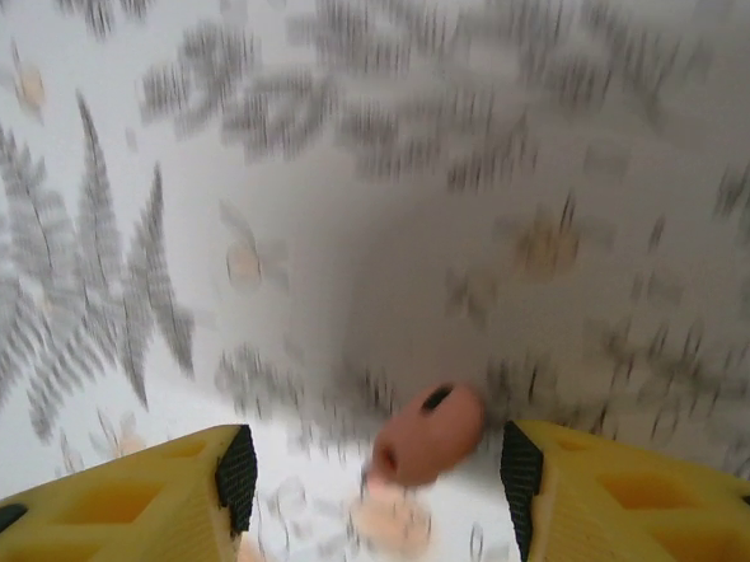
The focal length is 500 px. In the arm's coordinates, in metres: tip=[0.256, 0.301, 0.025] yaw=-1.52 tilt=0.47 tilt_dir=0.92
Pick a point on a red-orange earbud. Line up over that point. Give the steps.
Red-orange earbud: at (426, 435)
Going straight down, the gripper lands at: (382, 442)
Error right in the picture ≈ 0.009 m
Error up in the picture ≈ 0.002 m
Picture right, in the arm's axes = (cos(yaw), sin(yaw)) = (cos(-1.52), sin(-1.52)) = (0.051, -0.999)
Picture up, in the arm's axes = (-sin(yaw), cos(yaw)) = (0.999, 0.051)
Move = error right · picture right + error up · picture up = 0.009 · (0.051, -0.999) + 0.002 · (0.999, 0.051) = (0.002, -0.009) m
New position = tip + move = (0.256, 0.301) + (0.002, -0.009) = (0.258, 0.292) m
Length of the move = √(0.002² + (-0.009)²) = 0.009 m
Lined up to begin with (within 0.02 m)? 0.009 < 0.02, so yes
